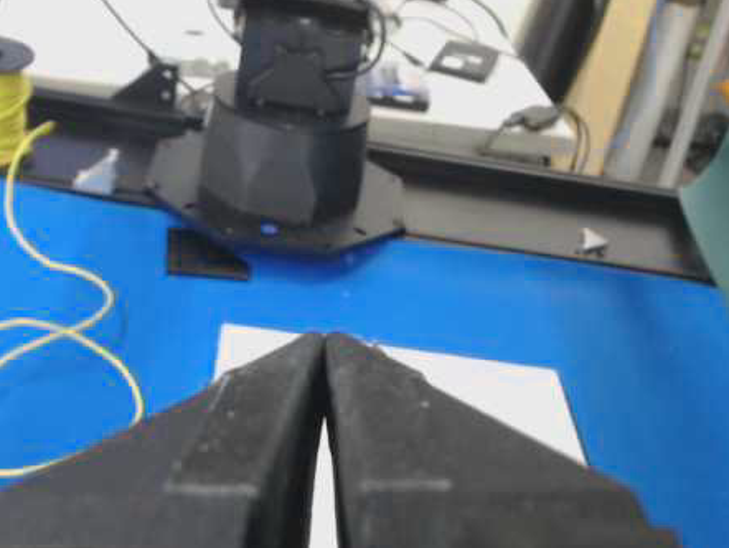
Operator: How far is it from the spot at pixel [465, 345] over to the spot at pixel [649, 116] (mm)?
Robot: 2083 millimeters or so.
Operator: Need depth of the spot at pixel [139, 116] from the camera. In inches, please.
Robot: 36.2 inches, roughly.
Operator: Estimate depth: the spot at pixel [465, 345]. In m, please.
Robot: 0.704 meters or so.
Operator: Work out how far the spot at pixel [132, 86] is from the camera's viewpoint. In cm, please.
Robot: Around 93.9 centimeters.
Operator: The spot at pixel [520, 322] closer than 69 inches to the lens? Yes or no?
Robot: yes
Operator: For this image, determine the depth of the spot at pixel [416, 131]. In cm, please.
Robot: The camera is 110.2 centimeters from the spot at pixel [416, 131].
